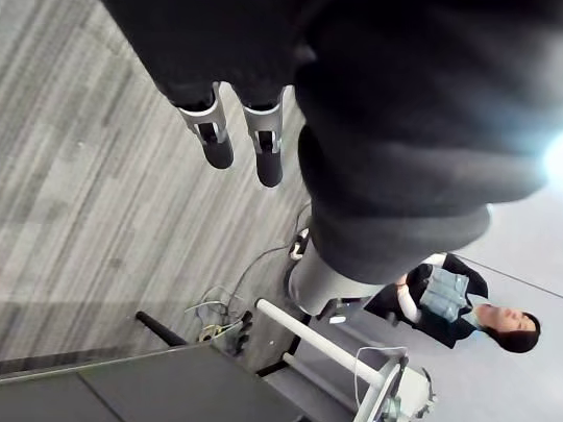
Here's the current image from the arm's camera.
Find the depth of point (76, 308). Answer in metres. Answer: 0.862 metres, roughly.
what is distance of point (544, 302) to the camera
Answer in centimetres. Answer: The camera is 144.9 centimetres from point (544, 302).
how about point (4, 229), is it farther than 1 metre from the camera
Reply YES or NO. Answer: NO.
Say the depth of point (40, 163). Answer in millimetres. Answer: Close to 670 millimetres.
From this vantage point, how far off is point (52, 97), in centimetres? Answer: About 64.1 centimetres.
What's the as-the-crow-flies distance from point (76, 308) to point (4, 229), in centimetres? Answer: They're about 28.9 centimetres apart.
